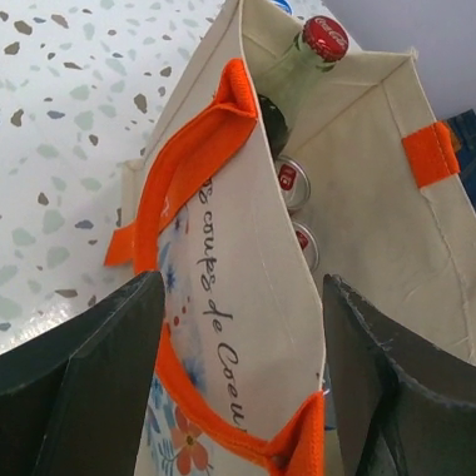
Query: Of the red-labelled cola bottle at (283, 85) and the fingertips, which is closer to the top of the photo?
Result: The red-labelled cola bottle at (283, 85) is nearer the top of the photo than the fingertips.
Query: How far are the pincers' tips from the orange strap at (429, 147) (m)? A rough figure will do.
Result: I estimate 0.23 m.
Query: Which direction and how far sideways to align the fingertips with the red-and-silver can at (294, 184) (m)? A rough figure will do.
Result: 0.03 m right, approximately.
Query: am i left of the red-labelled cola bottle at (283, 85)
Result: Yes.
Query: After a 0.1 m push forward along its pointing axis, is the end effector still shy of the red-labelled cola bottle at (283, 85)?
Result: Yes.
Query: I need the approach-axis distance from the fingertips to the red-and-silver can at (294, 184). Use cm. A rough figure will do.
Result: 21 cm in the pointing direction.
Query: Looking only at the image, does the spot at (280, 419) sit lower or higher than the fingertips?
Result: The spot at (280, 419) is lower in the image.
